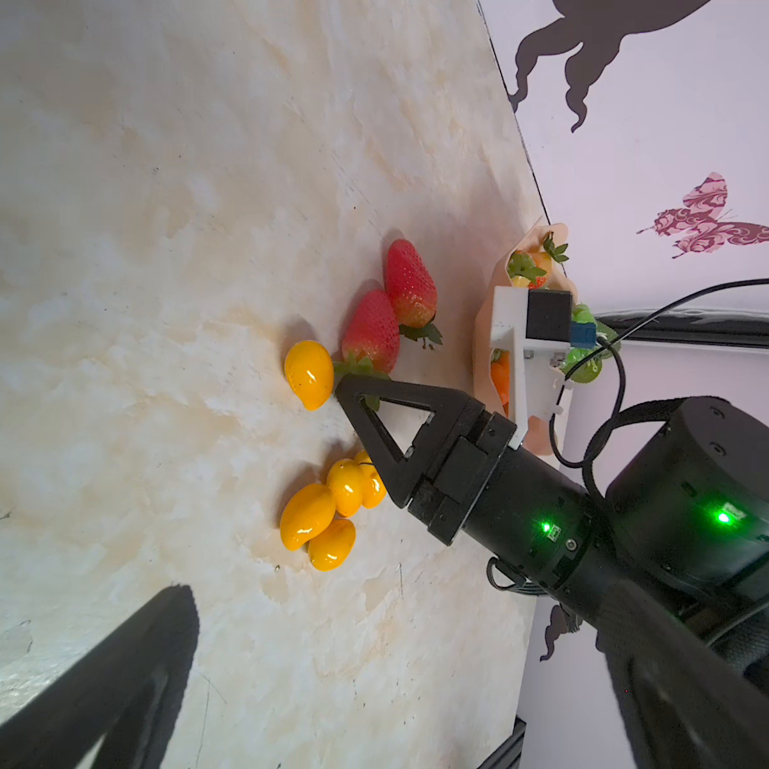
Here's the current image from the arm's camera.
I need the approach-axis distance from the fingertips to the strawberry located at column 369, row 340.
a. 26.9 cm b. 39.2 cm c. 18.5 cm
c.
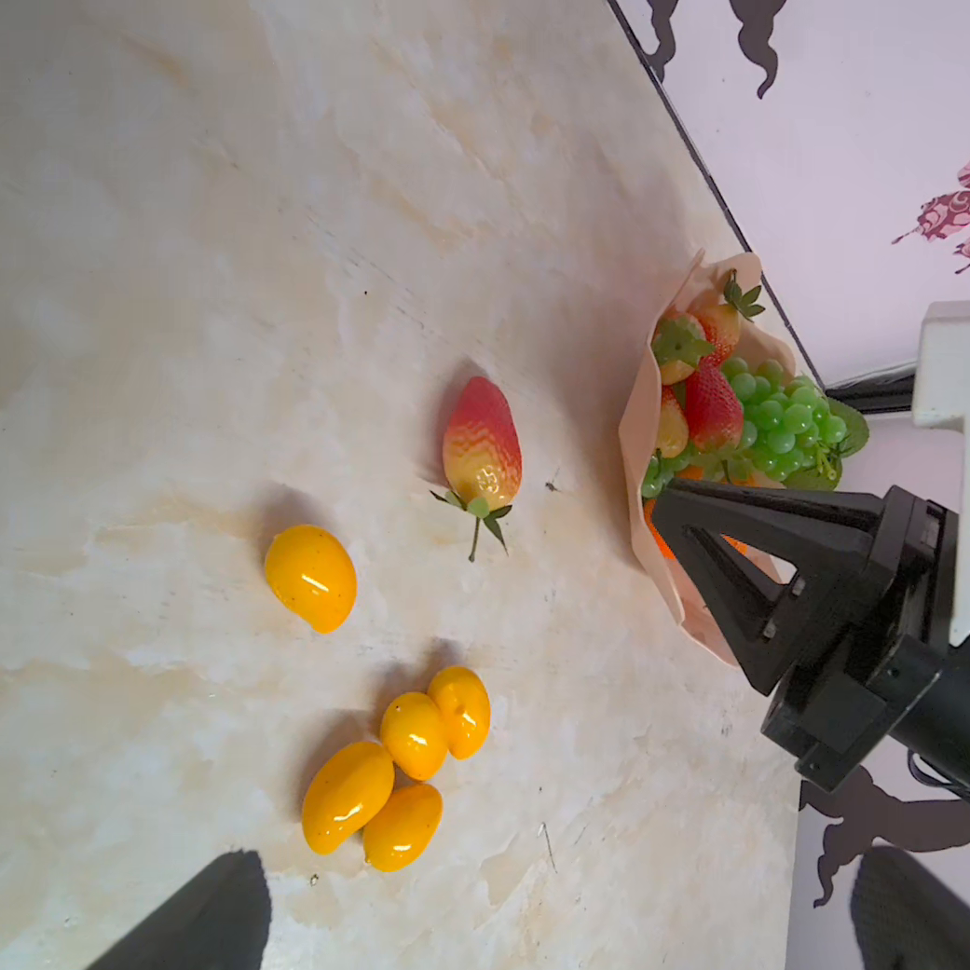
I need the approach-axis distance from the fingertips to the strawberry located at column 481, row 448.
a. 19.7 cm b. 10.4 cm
a.
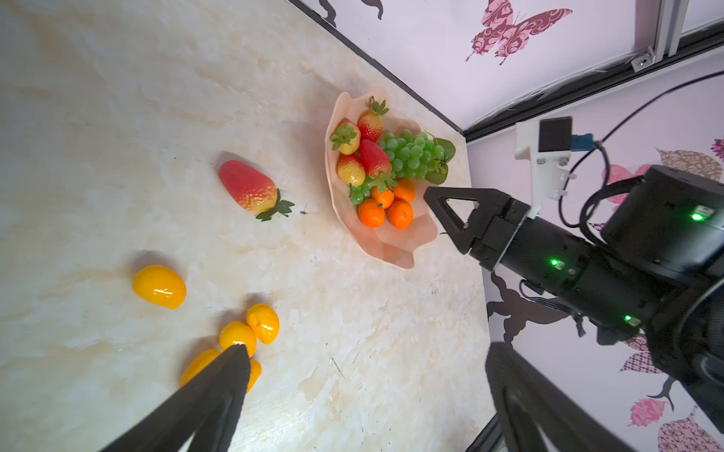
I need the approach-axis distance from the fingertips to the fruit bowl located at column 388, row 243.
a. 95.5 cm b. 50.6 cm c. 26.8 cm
c.
